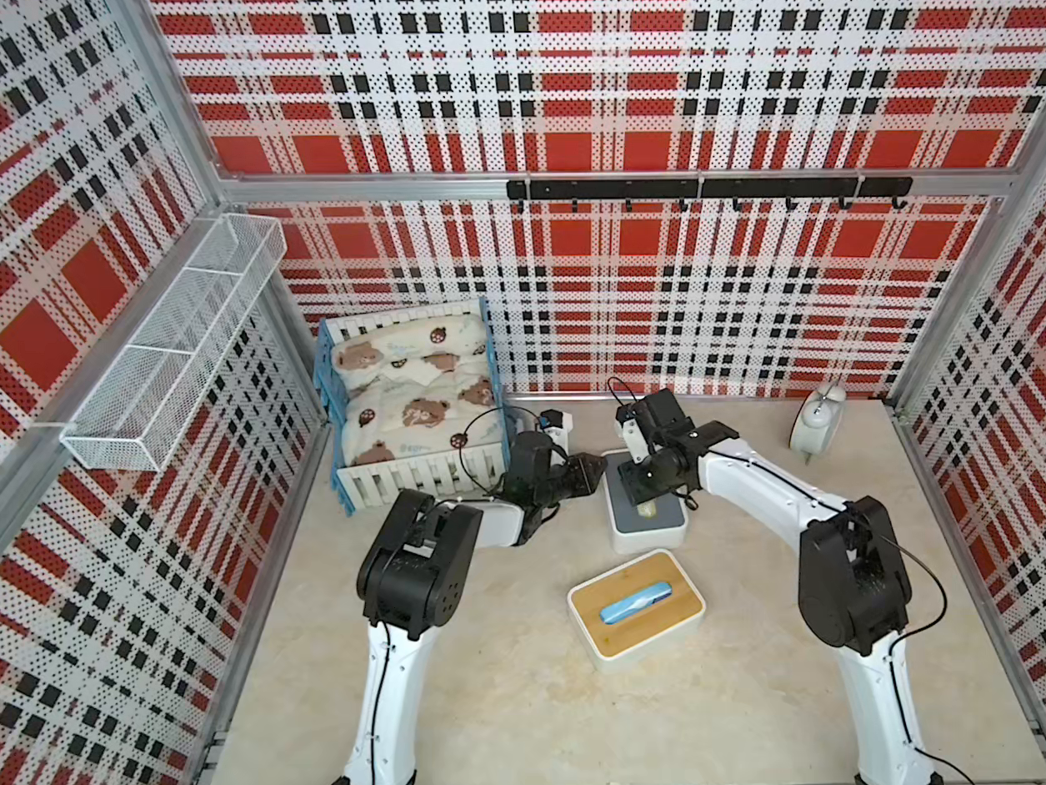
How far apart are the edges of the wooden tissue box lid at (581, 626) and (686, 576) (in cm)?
17.9
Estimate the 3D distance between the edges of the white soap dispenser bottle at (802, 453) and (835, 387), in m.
0.126
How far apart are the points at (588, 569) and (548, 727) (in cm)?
24.7
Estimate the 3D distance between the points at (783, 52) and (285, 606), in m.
1.071
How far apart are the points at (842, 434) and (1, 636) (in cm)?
120.0
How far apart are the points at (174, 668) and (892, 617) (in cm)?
90.7
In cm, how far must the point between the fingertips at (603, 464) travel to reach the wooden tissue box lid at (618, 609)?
26.8
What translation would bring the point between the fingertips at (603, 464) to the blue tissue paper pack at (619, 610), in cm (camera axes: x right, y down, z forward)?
2.0, 21.3, -16.4
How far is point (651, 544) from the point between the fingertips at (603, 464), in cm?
16.4
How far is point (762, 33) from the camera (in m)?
0.777
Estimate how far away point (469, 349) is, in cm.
112.1
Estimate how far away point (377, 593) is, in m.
0.610
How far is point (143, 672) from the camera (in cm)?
77.7
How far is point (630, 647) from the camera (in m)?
0.844
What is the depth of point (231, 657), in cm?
95.1
